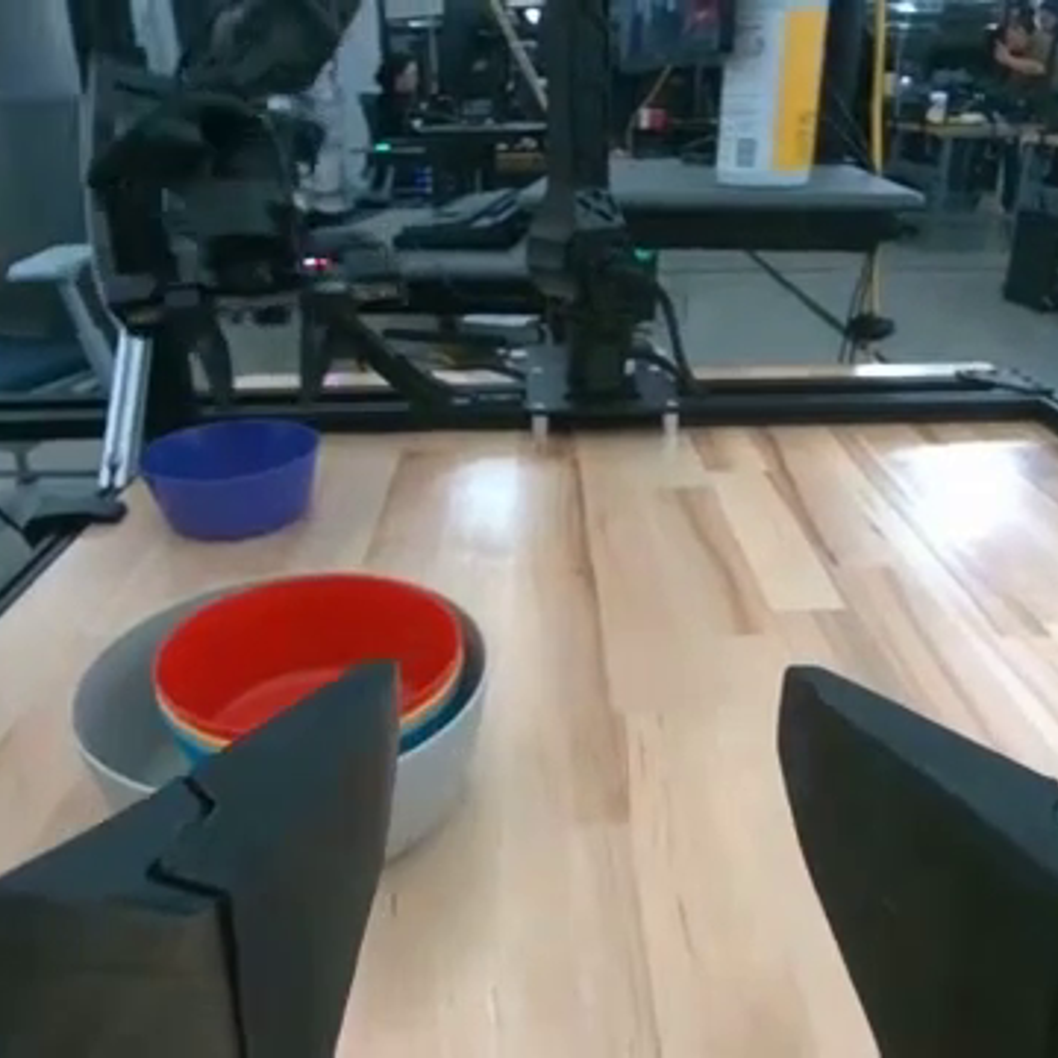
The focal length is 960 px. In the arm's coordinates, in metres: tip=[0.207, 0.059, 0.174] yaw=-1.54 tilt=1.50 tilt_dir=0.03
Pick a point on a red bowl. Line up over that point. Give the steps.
Red bowl: pixel (274, 636)
Going straight down, the gripper lands: below the image
Gap right in the image ≈ -0.122 m
Gap up in the image ≈ 0.270 m
Image right, in the arm's axes = (cos(yaw), sin(yaw)) = (cos(-1.54), sin(-1.54)) = (0.031, -1.000)
Image up, in the arm's axes = (-sin(yaw), cos(yaw)) = (1.000, 0.031)
Move = gap right × image right + gap up × image up = -0.122 × (0.031, -1.000) + 0.270 × (1.000, 0.031) = (0.266, 0.130) m
Target = tip + move = (0.207, 0.059) + (0.266, 0.130) = (0.473, 0.189) m
Length of the move = √(0.266² + 0.130²) = 0.296 m
Already lined up (within 0.02 m)? 0.296 ≥ 0.02, so no
